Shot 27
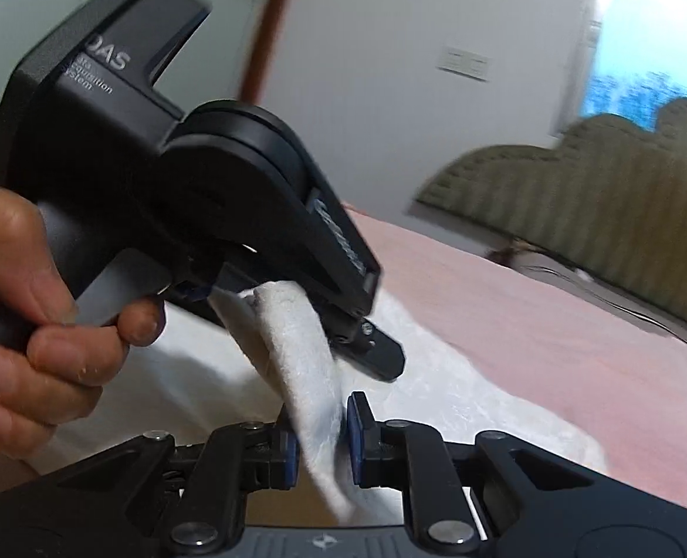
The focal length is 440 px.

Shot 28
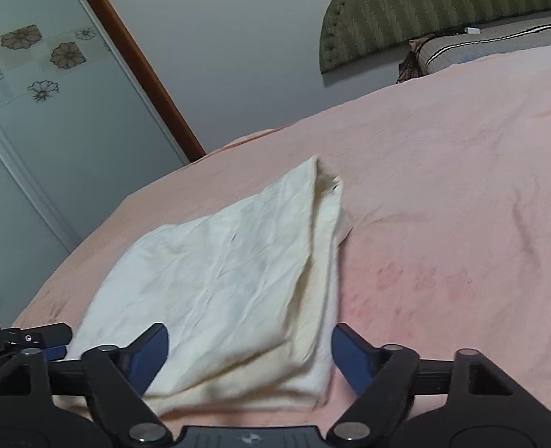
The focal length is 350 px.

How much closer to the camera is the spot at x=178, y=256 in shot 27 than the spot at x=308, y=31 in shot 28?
109.0 centimetres
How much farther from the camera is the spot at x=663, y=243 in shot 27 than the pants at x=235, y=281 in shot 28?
92.9 centimetres
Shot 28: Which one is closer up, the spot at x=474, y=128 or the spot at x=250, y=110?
The spot at x=474, y=128
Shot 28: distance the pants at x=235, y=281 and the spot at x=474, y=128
31.7 centimetres
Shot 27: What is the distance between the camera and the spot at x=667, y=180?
114.4 centimetres
